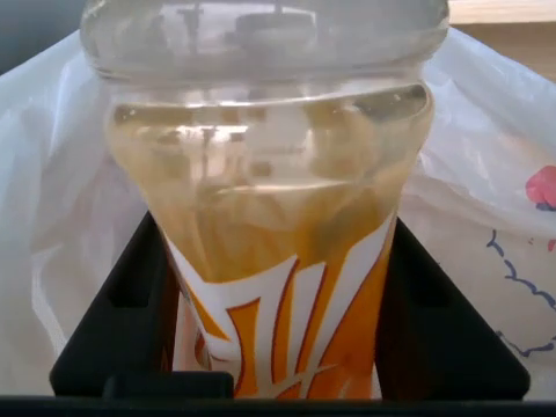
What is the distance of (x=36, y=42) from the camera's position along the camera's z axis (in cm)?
43.9

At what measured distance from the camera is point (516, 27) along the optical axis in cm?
29.5

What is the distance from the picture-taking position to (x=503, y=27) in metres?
0.297

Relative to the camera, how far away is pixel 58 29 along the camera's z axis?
432 millimetres

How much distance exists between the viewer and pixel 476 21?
295 mm
